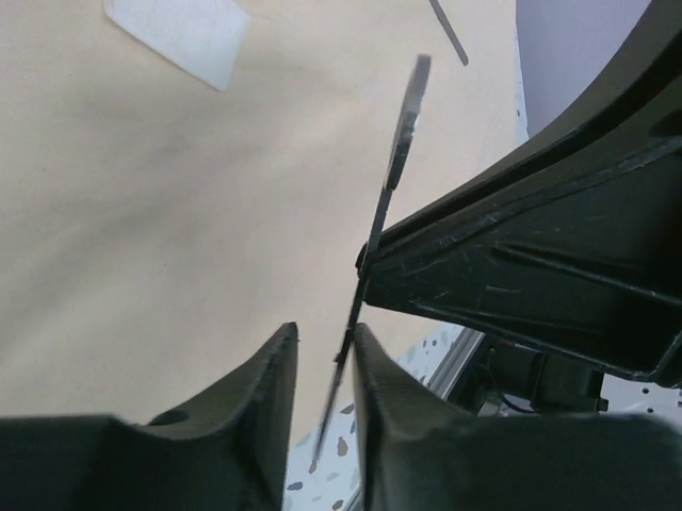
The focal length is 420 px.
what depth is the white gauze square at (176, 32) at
The camera is 209 millimeters from the white gauze square at (176, 32).
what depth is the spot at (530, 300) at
The camera is 115 millimeters from the spot at (530, 300).
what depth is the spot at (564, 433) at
The camera is 33 millimeters from the spot at (564, 433).
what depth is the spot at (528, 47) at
The camera is 563 millimeters from the spot at (528, 47).
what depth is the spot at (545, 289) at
The camera is 113 millimeters from the spot at (545, 289).
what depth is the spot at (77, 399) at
The camera is 192 millimeters from the spot at (77, 399).
